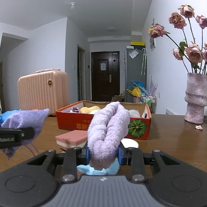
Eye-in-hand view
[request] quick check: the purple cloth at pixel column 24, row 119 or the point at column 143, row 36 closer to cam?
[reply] The purple cloth at pixel column 24, row 119 is closest.
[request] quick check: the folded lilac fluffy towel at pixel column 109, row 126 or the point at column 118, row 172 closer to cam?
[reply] The folded lilac fluffy towel at pixel column 109, row 126 is closest.
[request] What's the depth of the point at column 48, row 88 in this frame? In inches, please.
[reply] About 21.7 inches.
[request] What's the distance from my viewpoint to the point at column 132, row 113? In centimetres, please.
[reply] Close to 44.3 centimetres.
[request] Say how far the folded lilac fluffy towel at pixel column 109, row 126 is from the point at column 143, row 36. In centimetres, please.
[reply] 373.5 centimetres or so.
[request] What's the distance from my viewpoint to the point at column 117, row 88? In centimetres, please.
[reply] About 484.9 centimetres.
